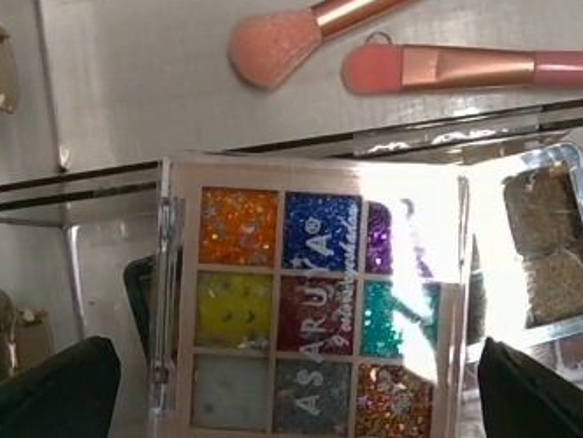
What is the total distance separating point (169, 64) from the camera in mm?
230

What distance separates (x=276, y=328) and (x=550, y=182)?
0.086 m

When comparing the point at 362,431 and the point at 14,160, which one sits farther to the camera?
the point at 14,160

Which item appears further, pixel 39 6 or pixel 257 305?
pixel 39 6

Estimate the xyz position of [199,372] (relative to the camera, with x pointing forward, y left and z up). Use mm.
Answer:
(160, 21, -36)

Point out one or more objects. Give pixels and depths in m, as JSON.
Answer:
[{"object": "multicolour palette", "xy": [309, 312], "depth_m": 0.158}, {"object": "brown palette", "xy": [554, 261], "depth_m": 0.186}]

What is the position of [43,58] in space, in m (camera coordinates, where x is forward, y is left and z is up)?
(0.234, 0.081, 0.052)

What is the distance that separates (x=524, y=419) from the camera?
0.115m

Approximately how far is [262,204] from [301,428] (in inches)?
2.07

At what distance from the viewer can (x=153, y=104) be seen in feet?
0.754

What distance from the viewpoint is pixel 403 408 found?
0.156 metres

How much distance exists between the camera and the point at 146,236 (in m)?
0.228

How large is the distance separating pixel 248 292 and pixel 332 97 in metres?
0.089

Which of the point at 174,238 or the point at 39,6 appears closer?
the point at 174,238

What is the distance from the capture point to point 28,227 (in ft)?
0.676

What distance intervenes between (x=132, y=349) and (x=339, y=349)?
0.312 ft

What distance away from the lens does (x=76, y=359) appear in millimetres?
129

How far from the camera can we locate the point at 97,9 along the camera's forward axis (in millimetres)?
233
